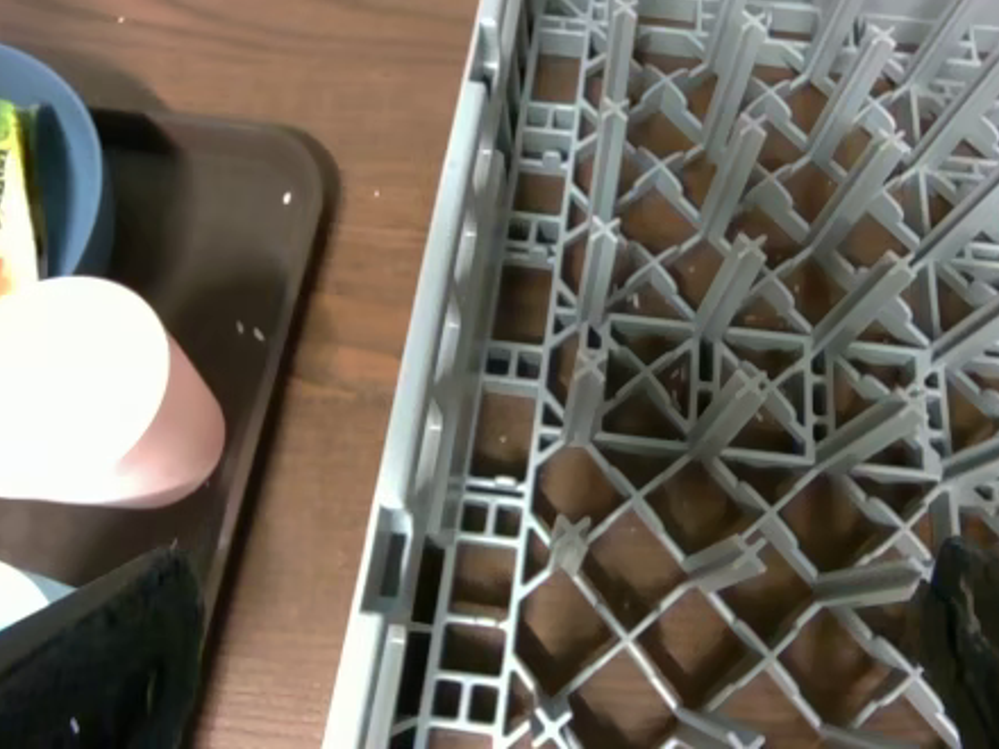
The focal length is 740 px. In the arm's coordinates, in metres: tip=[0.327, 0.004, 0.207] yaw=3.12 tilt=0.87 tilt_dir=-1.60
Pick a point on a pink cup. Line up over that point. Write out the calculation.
Pink cup: pixel (73, 418)
Going straight down, the gripper lands at: (545, 657)
Error right in the image ≈ -0.152 m
Error up in the image ≈ 0.067 m
Image right, in the arm's axes = (cos(yaw), sin(yaw)) = (cos(3.12), sin(3.12)) = (-1.000, 0.022)
Image up, in the arm's axes = (-sin(yaw), cos(yaw)) = (-0.022, -1.000)
Move = error right * image right + error up * image up = -0.152 * (-1.000, 0.022) + 0.067 * (-0.022, -1.000) = (0.151, -0.070) m
Target = tip + move = (0.327, 0.004) + (0.151, -0.070) = (0.478, -0.066) m
Length of the move = sqrt(0.151^2 + (-0.070)^2) = 0.166 m
Lined up already (within 0.02 m)? 0.166 >= 0.02, so no
